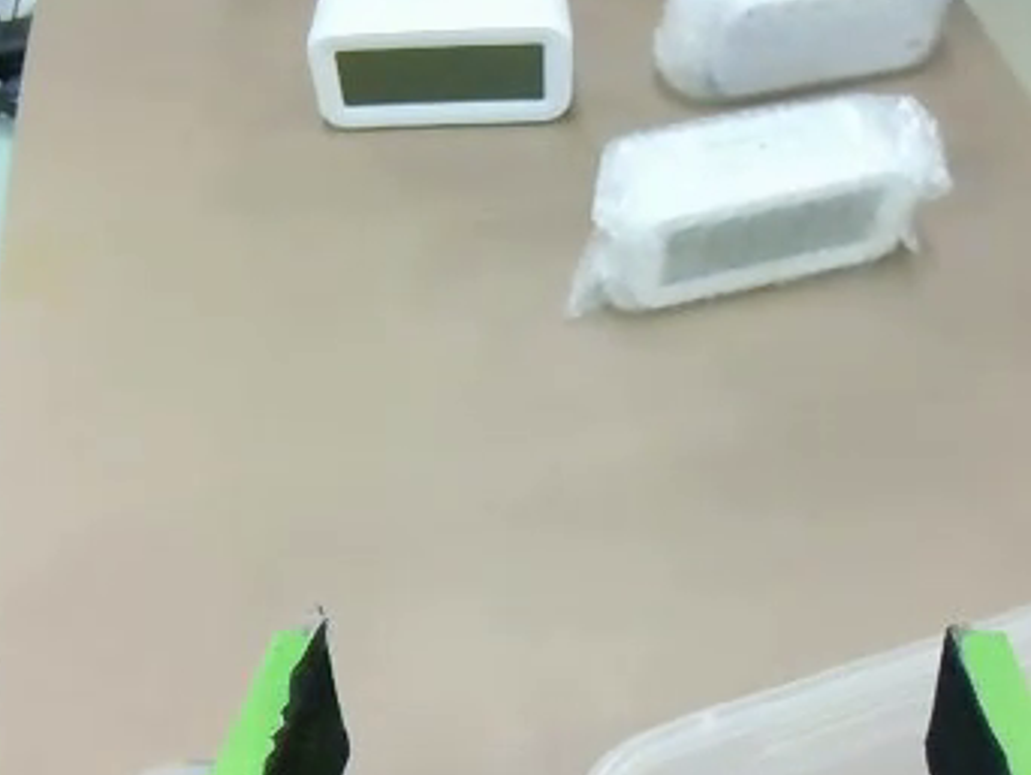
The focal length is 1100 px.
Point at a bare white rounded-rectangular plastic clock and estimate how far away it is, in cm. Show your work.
Location: (441, 46)
Edge pixels: (308, 53), (570, 44)
Size in pixels = sqrt((570 - 308)^2 + (53 - 44)^2) = 262 px
Physical size ≈ 13.3 cm
Distance = focal length * physical size / size in pixels = 1100 * 13.3 / 262 = 55.8 cm
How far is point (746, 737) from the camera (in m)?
0.332
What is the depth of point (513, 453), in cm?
48.0
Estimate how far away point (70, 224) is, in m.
0.547
